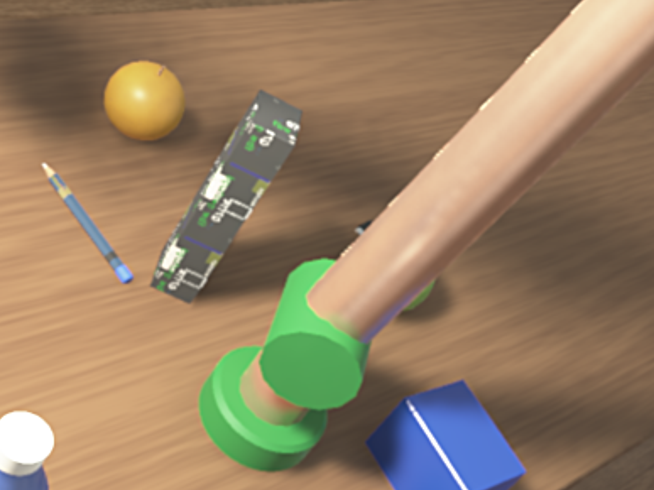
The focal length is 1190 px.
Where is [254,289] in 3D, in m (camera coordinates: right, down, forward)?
(-0.062, 0.038, 1.029)

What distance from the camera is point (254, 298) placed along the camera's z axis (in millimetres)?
1022

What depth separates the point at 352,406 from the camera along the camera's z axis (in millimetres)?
994

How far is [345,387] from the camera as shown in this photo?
83.5cm

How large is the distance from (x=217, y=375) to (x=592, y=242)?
595 mm

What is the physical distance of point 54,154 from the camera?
1.020 metres

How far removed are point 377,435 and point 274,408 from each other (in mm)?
118

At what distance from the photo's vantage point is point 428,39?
1.472 m

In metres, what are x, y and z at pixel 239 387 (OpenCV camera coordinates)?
(-0.066, 0.107, 0.900)

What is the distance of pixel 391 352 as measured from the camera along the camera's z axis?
1060 mm

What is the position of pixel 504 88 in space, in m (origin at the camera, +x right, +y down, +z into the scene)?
(0.106, -0.094, 0.708)

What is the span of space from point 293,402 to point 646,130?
2.996 ft

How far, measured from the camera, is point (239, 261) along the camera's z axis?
104.3cm

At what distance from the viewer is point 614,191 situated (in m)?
1.446

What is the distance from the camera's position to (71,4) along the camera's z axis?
255.2 centimetres

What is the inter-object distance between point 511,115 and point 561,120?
3.1cm
